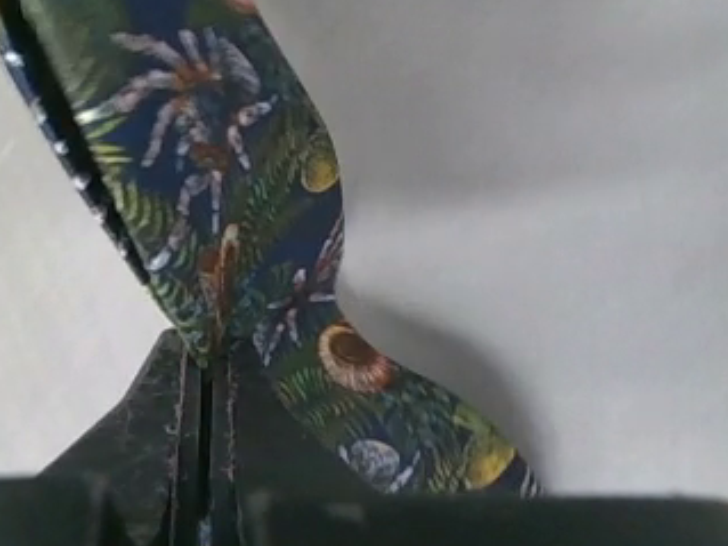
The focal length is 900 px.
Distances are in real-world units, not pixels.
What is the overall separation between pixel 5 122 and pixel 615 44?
0.386 ft

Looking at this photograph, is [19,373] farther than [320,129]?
Yes

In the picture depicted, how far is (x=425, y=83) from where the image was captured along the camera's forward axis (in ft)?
0.557

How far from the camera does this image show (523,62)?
0.552 feet

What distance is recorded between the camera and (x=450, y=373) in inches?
8.10

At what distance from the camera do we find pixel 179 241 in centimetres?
11.9

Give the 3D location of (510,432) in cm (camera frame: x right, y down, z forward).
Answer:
(3.3, 3.7, 21.5)

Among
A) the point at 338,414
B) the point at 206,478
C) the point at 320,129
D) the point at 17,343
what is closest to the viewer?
the point at 206,478

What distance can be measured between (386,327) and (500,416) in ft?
0.118

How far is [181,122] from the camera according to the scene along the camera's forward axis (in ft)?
0.395

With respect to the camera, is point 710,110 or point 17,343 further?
point 17,343

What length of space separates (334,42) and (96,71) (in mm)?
62

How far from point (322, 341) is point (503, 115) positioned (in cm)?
5.5

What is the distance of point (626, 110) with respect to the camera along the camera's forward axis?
6.82 inches

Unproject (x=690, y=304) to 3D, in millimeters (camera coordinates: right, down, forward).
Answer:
(66, 6, 196)

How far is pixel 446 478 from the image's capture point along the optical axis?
0.605 ft

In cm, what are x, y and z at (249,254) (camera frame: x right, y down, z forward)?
(-1.7, -0.3, 13.3)

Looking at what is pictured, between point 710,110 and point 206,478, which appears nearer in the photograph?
point 206,478

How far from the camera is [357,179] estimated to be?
0.180 metres

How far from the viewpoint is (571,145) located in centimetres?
17.7

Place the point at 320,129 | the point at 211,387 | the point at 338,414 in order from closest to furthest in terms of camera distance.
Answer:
1. the point at 211,387
2. the point at 320,129
3. the point at 338,414

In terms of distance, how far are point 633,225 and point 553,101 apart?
32 mm

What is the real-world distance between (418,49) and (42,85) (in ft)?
0.250
